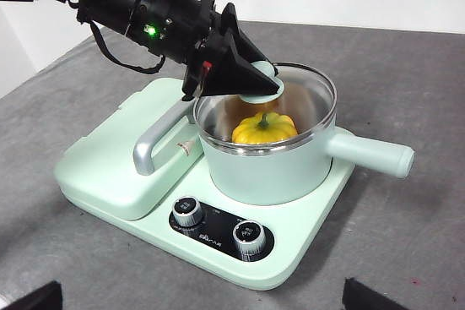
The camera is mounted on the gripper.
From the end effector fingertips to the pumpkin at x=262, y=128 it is 35.2 cm.
